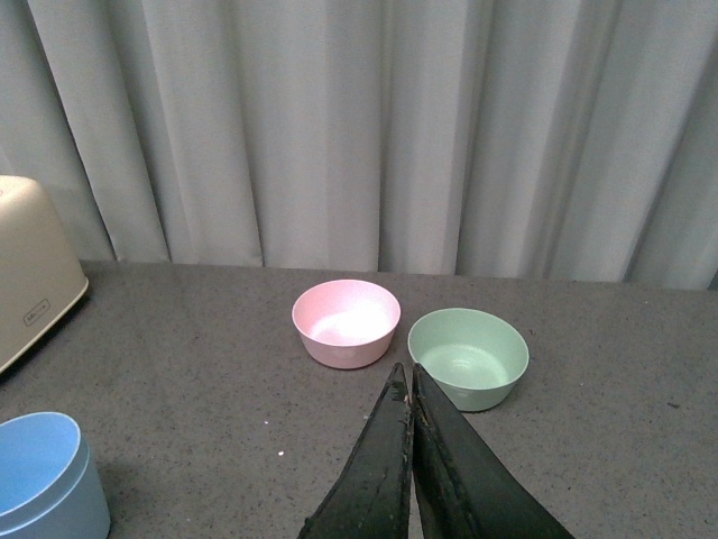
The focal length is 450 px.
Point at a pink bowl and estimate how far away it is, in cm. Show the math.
Pixel: (344, 319)
Edge pixels: (294, 324), (396, 324)
Size in the image = 396 - 294 = 102 px
Real size ~ 11.4 cm
Depth = focal length * real size / size in the image = 450 * 11.4 / 102 = 50.3 cm
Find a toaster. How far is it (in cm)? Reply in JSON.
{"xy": [43, 281], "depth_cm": 51.0}
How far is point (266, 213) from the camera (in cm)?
63.1
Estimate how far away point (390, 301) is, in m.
0.521
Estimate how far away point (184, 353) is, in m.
0.508
